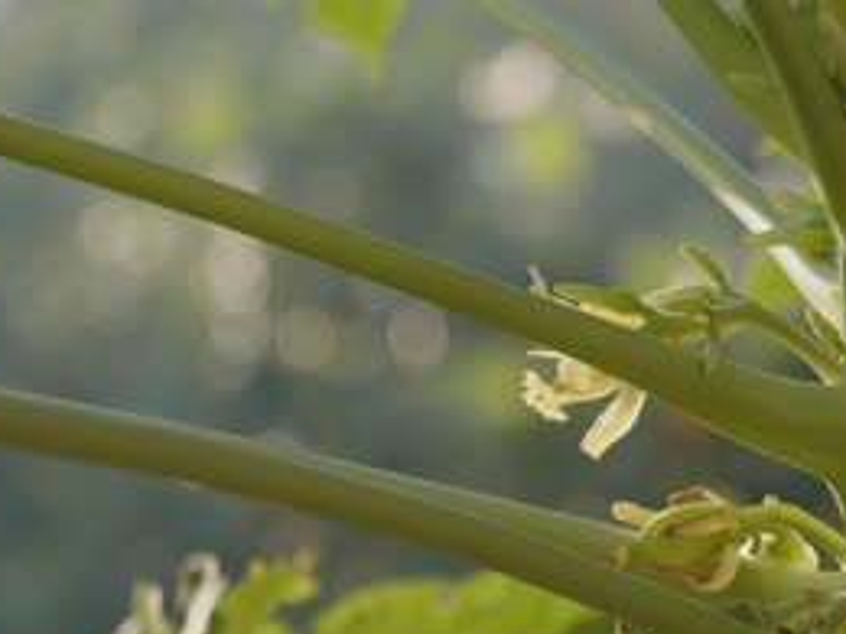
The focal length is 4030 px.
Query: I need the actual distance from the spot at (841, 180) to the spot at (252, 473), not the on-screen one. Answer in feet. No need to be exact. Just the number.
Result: 1
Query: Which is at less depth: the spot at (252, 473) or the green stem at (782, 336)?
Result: spot at (252, 473)
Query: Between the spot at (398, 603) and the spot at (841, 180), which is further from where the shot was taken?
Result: spot at (398, 603)
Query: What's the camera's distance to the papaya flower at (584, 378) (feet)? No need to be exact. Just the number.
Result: 4
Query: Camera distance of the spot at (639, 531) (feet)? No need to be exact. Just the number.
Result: 4
